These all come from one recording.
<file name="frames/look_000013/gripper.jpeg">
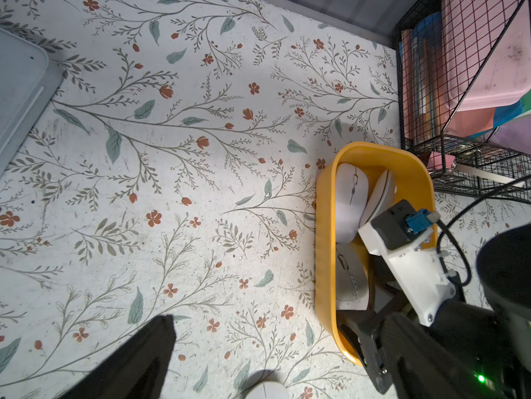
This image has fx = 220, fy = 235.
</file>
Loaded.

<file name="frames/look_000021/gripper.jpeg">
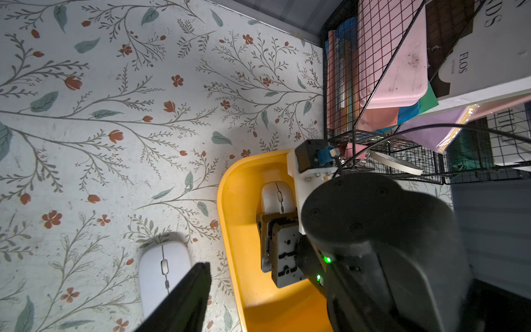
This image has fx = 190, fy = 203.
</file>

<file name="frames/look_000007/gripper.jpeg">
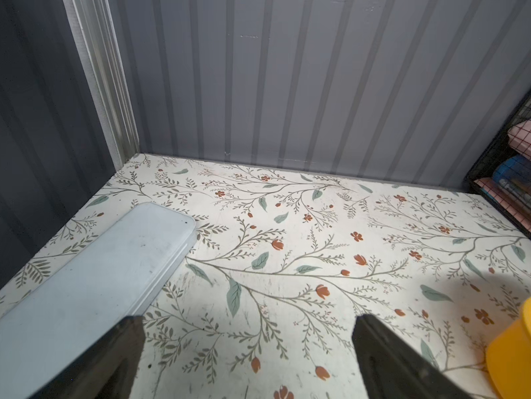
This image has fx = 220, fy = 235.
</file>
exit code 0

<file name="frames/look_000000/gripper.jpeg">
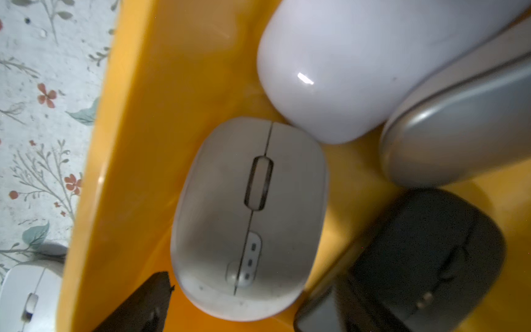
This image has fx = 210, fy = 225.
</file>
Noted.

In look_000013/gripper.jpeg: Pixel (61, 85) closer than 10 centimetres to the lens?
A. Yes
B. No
B. No
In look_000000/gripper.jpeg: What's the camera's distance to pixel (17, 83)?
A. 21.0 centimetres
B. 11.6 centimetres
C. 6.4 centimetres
B. 11.6 centimetres
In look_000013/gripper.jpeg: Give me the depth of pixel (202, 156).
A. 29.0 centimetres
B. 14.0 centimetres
A. 29.0 centimetres
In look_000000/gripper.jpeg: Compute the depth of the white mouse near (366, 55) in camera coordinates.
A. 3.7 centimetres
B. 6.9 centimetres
B. 6.9 centimetres
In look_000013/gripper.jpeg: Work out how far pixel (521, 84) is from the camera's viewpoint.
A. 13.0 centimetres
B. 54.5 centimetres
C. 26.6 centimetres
C. 26.6 centimetres
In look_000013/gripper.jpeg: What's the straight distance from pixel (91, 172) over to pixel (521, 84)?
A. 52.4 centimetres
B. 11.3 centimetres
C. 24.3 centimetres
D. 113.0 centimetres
A. 52.4 centimetres
